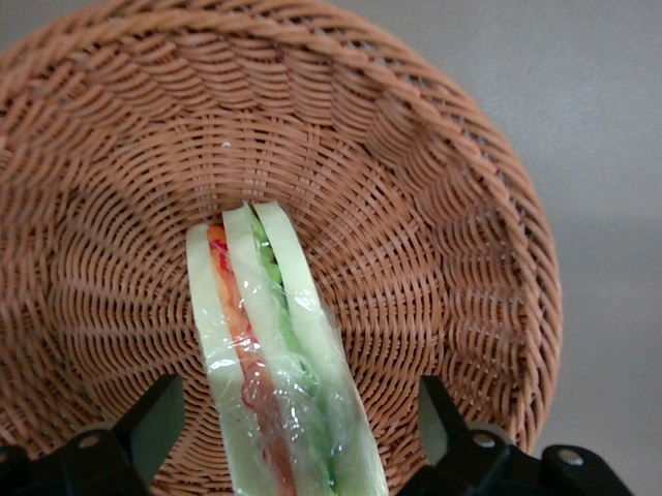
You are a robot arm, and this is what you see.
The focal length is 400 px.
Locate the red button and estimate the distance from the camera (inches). red button not visible
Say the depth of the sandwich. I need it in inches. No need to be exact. 6
